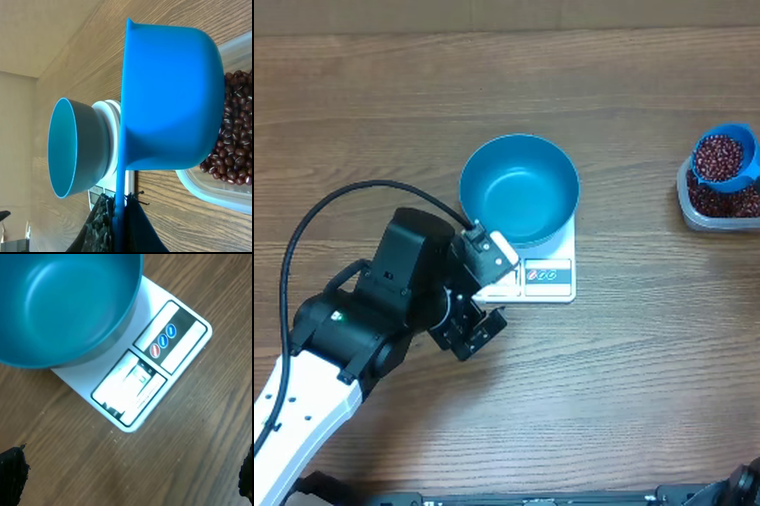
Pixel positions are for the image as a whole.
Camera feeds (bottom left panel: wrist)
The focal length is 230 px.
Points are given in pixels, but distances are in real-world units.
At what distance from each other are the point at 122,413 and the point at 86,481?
0.088 meters

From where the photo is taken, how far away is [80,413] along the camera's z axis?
0.270m

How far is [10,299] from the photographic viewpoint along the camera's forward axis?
254mm

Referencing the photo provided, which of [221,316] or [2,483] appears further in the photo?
[221,316]

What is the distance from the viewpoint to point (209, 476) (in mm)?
234

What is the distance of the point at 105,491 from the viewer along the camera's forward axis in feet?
0.819

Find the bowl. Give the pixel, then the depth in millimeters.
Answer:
(47, 306), 267 millimeters

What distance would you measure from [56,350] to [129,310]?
0.117 meters

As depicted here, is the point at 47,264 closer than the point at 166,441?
No

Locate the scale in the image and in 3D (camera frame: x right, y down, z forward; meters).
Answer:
[155, 369], at (0.032, -0.011, 0.247)

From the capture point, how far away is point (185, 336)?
248 mm

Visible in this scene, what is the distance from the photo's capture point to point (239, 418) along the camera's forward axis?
239mm

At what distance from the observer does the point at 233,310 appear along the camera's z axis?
0.856ft

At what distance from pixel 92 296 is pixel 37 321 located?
70 mm

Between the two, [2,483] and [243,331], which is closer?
[2,483]

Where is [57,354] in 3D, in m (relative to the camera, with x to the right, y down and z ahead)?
(-0.076, -0.028, 0.255)

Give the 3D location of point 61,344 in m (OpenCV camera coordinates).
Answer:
(-0.072, -0.040, 0.260)

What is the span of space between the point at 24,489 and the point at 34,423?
0.249 feet

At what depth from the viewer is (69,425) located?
27.0 centimetres
